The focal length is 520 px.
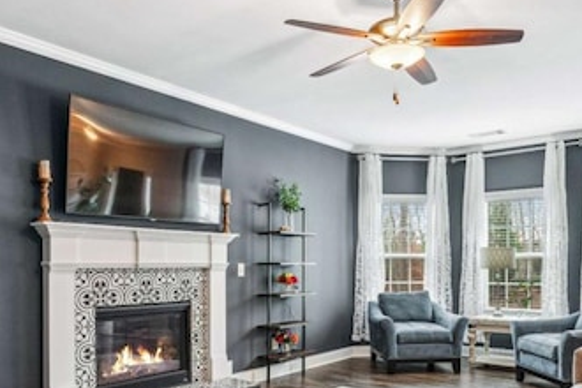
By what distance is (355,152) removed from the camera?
268 inches

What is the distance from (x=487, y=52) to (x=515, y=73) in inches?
21.4

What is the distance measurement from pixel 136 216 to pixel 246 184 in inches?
55.3

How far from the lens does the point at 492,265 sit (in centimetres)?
587

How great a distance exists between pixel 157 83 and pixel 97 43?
0.77 meters

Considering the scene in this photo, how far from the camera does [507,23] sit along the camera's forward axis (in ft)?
11.0

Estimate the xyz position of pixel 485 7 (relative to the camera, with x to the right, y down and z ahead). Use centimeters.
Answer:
(114, -107, 314)

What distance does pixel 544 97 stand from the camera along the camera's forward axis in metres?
4.73

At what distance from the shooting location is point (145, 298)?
4252 millimetres

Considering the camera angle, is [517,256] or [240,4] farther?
[517,256]

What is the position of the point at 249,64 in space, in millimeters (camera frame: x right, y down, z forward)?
(-303, -952, 4074)

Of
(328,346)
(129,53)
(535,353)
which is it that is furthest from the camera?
(328,346)

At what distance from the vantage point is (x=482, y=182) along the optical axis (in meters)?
6.47

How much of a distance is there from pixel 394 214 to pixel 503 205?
1370mm

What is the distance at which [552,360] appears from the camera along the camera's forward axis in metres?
4.62

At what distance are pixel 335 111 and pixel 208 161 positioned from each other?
4.62ft

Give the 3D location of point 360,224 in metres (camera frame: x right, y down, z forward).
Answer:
(0.90, 0.41, 6.66)

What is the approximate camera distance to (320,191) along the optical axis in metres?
6.28

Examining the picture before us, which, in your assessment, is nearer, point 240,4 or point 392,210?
point 240,4

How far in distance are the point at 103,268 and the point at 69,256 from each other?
0.98ft

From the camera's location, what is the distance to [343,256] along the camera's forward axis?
657cm

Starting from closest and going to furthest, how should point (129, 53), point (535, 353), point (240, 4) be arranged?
point (240, 4)
point (129, 53)
point (535, 353)

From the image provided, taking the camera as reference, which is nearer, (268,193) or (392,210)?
(268,193)
